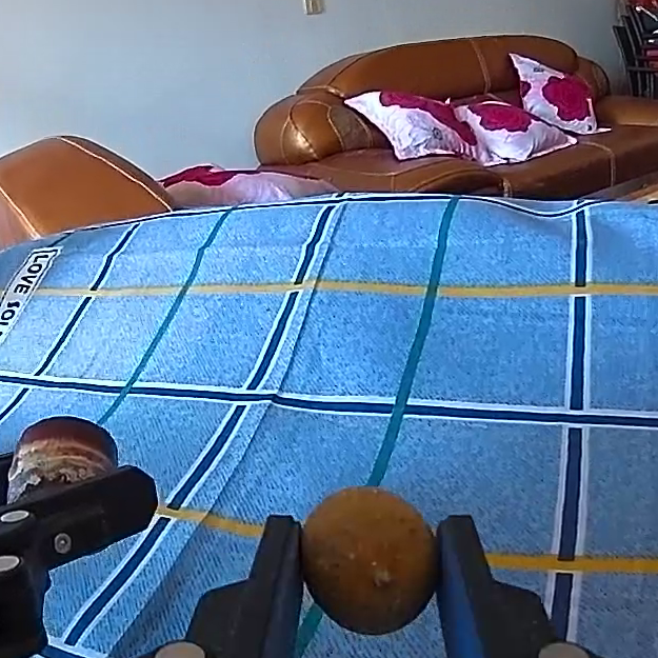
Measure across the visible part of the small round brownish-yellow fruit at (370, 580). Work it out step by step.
True size: about 2.7 cm
Edges: (370, 487), (370, 634)
Size in the image = 634 - 487 = 147 px
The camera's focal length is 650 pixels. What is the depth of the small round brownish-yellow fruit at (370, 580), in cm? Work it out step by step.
Distance from the camera = focal length * true size / size in the image = 650 * 2.7 / 147 = 11.9 cm
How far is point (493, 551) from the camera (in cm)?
21.4
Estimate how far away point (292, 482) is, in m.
0.262
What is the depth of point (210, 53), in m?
2.329
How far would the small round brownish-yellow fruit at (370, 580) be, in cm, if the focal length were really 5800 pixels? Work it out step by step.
Distance from the camera = focal length * true size / size in the image = 5800 * 2.7 / 147 = 106.5 cm
